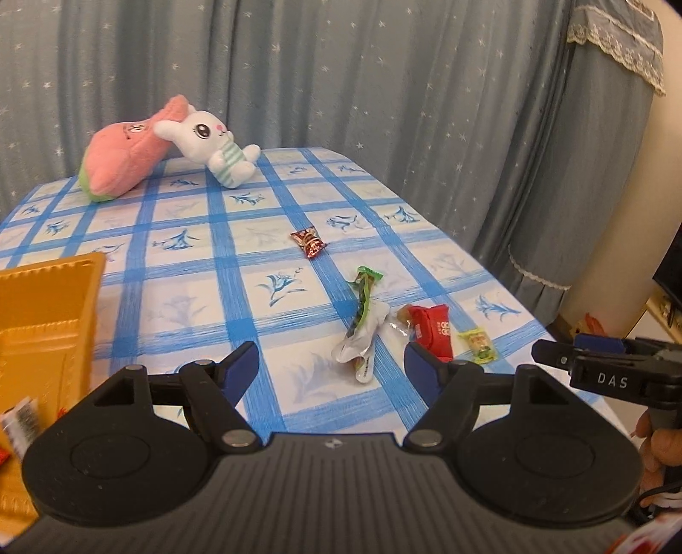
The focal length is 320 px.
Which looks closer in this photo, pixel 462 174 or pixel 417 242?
pixel 417 242

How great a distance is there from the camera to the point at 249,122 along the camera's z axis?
710 millimetres

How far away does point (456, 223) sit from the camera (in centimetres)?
119.4

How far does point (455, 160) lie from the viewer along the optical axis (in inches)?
41.65

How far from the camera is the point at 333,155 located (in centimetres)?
75.6

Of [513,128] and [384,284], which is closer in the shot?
[384,284]

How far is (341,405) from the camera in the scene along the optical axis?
246 mm

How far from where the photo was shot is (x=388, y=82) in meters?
0.772

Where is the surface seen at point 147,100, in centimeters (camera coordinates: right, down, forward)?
(-47.9, -43.9, 63.9)

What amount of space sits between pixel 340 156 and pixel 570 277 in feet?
3.657

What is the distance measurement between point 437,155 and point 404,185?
16.8 centimetres

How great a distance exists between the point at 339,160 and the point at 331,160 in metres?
0.018

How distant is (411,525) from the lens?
3.7 cm

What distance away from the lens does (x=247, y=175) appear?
0.511 metres

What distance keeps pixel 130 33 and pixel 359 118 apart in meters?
0.672

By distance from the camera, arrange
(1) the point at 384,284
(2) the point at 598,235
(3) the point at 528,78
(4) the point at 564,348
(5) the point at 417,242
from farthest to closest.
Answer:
(2) the point at 598,235, (3) the point at 528,78, (5) the point at 417,242, (1) the point at 384,284, (4) the point at 564,348

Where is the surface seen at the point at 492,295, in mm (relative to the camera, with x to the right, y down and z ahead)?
(210, 34, 380)

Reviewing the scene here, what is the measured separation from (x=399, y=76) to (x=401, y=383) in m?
0.821

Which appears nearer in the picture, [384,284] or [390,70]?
[384,284]

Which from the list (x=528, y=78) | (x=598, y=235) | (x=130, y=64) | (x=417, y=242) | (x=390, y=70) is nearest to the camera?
(x=417, y=242)

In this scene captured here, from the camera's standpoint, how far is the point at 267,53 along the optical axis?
0.594 meters

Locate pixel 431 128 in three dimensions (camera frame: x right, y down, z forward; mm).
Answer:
(343, -487, 989)

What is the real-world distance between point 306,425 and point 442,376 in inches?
6.61
